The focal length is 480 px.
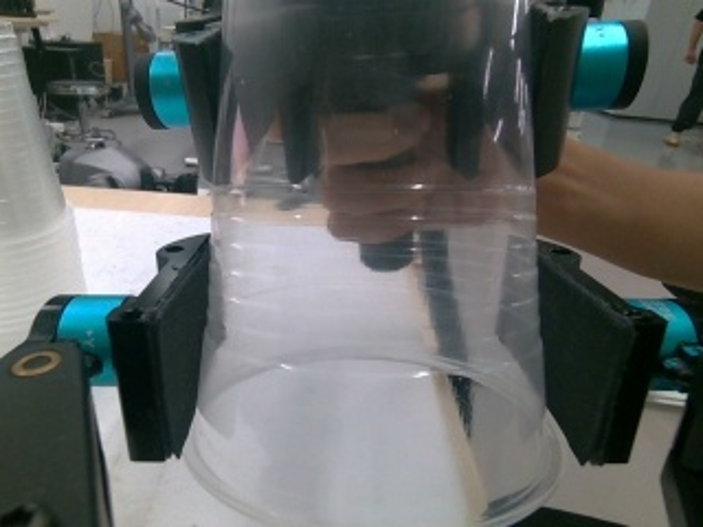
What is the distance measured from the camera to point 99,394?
263mm

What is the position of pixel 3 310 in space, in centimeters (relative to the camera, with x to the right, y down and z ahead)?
(-17.6, 2.4, 22.8)

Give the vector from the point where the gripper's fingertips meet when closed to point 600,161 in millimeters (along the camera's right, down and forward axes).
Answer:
(134, -63, 156)

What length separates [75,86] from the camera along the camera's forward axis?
2605 millimetres

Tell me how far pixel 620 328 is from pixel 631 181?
233 millimetres

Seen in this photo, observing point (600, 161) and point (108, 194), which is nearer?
point (600, 161)

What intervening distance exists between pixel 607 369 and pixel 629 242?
0.23m

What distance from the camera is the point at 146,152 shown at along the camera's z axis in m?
2.60

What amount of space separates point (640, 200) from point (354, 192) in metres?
0.26

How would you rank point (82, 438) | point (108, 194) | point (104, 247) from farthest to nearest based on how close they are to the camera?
point (108, 194)
point (104, 247)
point (82, 438)

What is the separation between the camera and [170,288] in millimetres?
81

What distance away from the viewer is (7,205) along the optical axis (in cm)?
21.9

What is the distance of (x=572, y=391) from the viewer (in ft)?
0.29

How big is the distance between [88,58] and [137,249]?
317.5 centimetres

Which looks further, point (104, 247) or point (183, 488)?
point (104, 247)

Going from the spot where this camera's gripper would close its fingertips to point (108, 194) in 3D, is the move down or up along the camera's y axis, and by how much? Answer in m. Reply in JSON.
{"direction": "up", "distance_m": 0.090}

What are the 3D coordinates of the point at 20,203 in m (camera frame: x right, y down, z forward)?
(-0.163, -0.030, 0.223)

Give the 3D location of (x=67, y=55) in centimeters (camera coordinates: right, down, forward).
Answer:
(-168.8, -123.3, 270.1)

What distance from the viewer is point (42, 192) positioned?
23.2 cm

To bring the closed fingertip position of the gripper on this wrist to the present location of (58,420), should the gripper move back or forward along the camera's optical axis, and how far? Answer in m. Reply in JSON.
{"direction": "back", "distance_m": 0.059}

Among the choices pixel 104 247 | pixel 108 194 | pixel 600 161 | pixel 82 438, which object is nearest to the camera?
pixel 82 438

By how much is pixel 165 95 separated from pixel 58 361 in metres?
0.07

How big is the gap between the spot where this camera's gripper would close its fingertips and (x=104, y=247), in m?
0.38

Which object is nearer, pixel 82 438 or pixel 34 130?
pixel 82 438

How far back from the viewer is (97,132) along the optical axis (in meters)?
2.63

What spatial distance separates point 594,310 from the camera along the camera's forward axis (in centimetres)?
8.3
